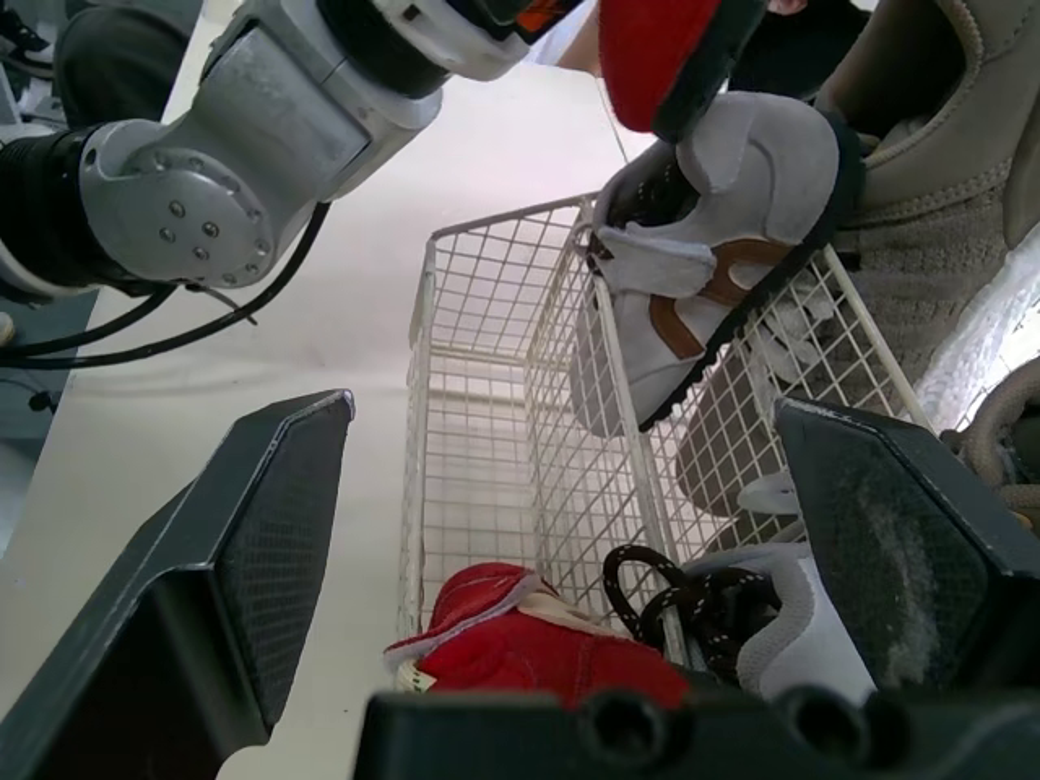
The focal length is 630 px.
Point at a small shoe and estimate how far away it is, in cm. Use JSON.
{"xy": [712, 220], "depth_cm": 21.4}
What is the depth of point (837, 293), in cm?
22.3
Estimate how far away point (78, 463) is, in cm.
30.4
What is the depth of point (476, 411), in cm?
38.2
